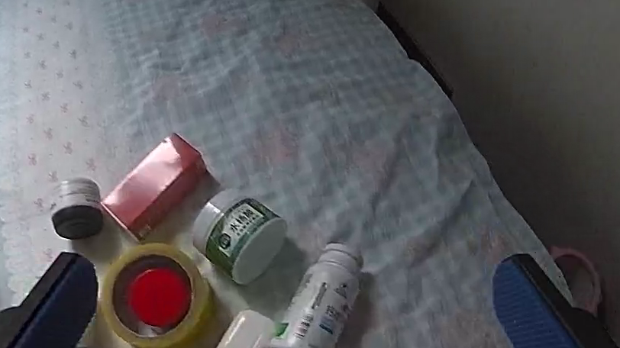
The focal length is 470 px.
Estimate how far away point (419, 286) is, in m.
0.398
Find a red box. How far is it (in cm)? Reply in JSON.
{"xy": [155, 189], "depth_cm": 42.8}
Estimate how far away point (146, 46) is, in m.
0.581
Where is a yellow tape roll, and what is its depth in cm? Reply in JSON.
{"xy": [159, 304], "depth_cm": 36.8}
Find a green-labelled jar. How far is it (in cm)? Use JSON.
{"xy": [240, 235], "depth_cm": 37.3}
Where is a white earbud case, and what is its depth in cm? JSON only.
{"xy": [244, 343], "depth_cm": 36.5}
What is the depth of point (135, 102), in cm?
53.1
